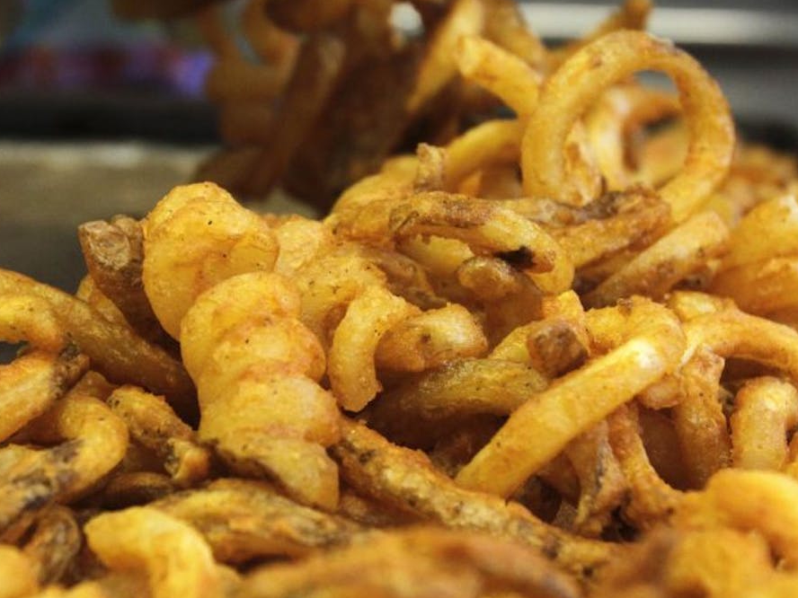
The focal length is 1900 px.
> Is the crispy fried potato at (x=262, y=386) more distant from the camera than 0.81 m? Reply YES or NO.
NO.
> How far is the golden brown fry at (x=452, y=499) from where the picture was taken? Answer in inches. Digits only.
13.4
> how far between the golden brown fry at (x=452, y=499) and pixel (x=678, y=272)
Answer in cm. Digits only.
10.2
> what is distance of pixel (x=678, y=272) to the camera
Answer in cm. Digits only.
41.7
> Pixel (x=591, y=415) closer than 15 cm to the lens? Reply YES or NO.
NO.
